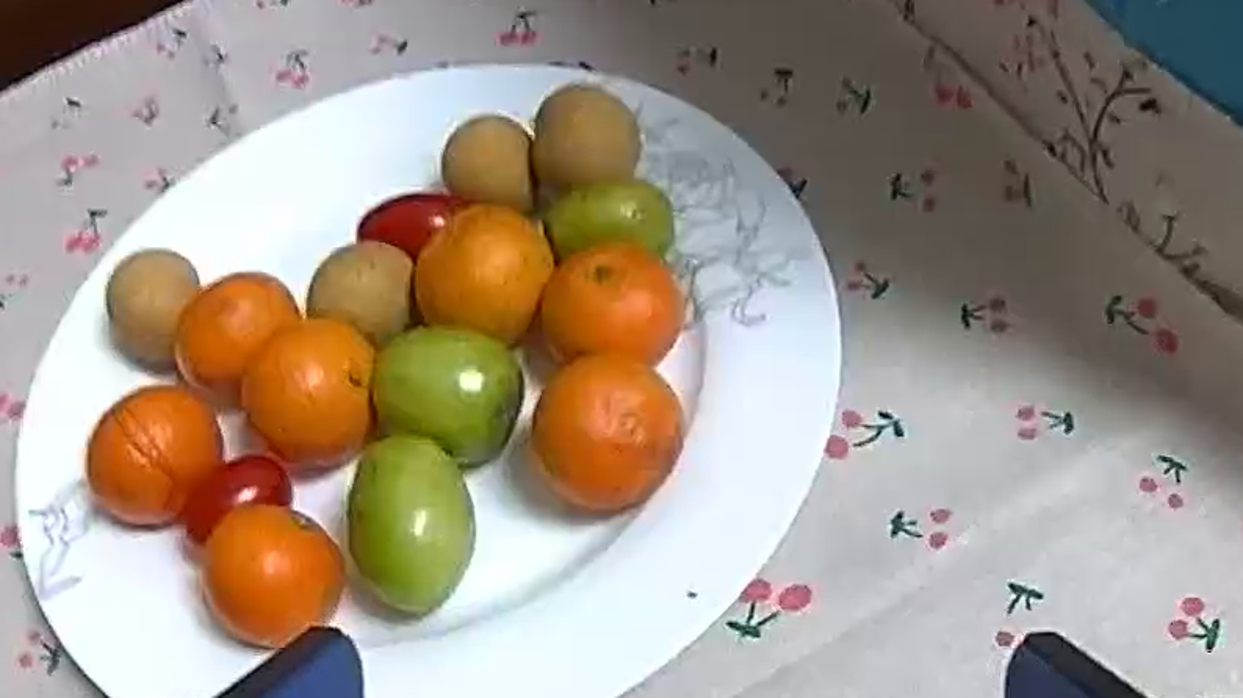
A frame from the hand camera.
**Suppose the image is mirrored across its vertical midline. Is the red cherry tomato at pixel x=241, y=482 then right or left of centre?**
Right.

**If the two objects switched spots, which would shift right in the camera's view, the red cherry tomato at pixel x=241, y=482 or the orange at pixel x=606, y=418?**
The red cherry tomato.

